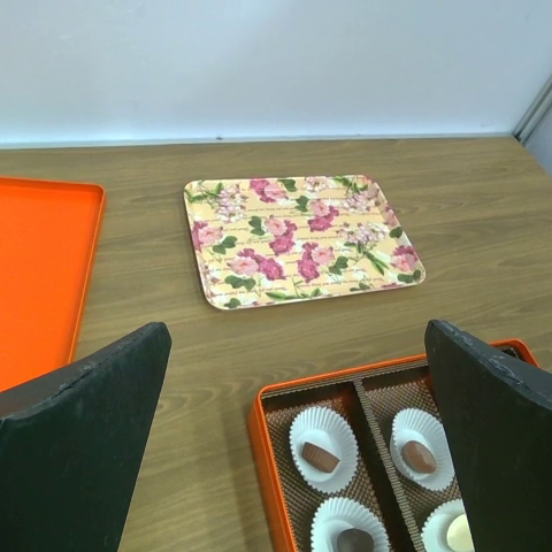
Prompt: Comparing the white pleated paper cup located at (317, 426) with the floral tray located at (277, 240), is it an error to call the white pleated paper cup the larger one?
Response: yes

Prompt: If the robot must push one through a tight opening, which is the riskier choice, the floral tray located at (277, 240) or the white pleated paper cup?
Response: the floral tray

